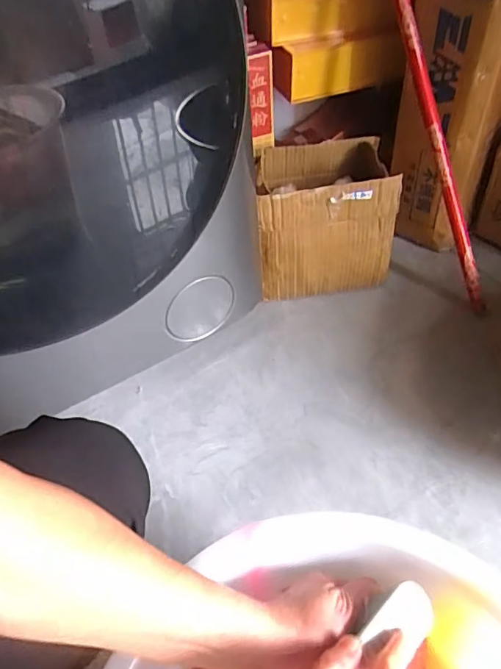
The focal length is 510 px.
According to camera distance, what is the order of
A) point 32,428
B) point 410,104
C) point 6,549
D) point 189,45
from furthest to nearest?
point 189,45
point 410,104
point 32,428
point 6,549

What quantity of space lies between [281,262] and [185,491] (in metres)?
0.380

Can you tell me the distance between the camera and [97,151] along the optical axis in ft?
3.371

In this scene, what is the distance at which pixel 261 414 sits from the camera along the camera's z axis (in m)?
0.754

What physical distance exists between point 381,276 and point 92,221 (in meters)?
0.596

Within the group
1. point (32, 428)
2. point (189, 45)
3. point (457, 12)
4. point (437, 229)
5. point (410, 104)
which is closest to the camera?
point (32, 428)

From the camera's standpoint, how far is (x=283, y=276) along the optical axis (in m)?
0.841

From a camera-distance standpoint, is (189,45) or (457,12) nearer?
(457,12)

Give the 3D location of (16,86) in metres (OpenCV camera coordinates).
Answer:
(-0.359, -0.380, 0.777)

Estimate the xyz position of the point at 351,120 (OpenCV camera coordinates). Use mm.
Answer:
(191, -405, 961)

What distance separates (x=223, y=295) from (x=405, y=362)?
0.298 m

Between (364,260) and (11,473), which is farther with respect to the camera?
(364,260)

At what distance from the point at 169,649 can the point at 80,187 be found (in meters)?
0.920

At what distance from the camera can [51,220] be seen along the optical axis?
0.591 meters

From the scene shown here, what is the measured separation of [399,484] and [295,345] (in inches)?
10.62

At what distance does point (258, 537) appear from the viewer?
0.381 metres

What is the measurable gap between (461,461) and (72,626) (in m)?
0.544

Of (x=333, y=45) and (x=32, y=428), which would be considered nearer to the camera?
(x=32, y=428)

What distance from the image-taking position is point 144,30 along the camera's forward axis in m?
1.092

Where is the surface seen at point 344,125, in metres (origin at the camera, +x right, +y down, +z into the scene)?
(0.181, -0.401, 0.972)

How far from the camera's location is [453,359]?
0.767 m

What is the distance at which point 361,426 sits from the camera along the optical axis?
0.720 m

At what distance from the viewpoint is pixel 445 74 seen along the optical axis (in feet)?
2.396
